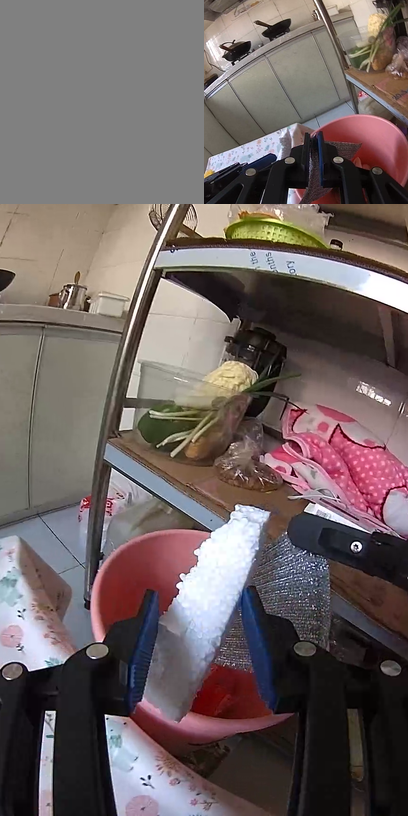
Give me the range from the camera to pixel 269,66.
About 0.925 m.
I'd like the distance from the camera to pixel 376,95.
About 0.318 m.
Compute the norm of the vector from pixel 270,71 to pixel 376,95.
About 0.814 m.
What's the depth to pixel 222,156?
About 0.432 m.
